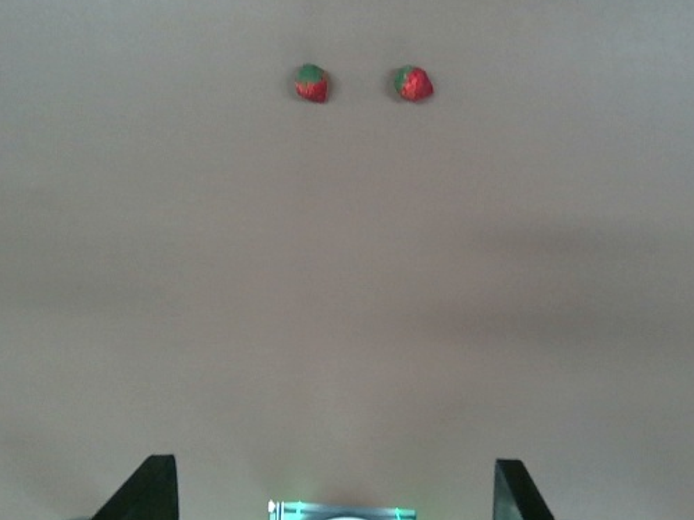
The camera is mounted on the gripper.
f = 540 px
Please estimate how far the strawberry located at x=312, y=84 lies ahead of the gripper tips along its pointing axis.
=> About 0.376 meters along the axis.
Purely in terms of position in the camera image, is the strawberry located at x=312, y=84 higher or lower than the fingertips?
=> The strawberry located at x=312, y=84 is higher in the camera image.
